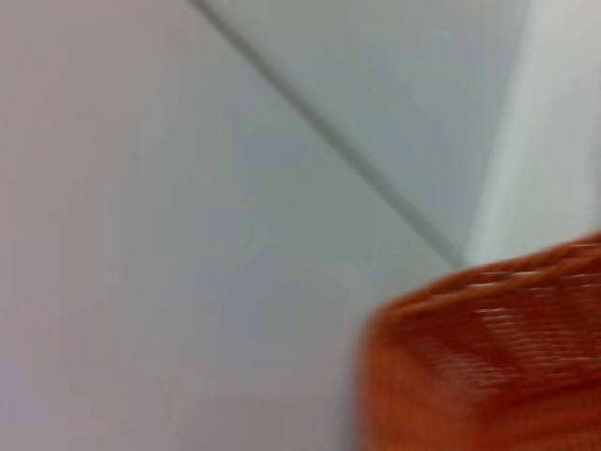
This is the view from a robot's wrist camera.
Query: How far would I have to move to get from the surface at (206, 194) to the surface at (386, 182) in a straight line?
[A] 16 cm [B] 8 cm [C] 4 cm [D] 34 cm
Result: A
Query: From where this photo was taken, how far away is the surface at (206, 194)?
[A] 49 cm [B] 31 cm
Result: B
Query: How far does the surface at (173, 38) lie from the point of view of this shot?
[A] 31 cm [B] 60 cm [C] 16 cm
Result: A
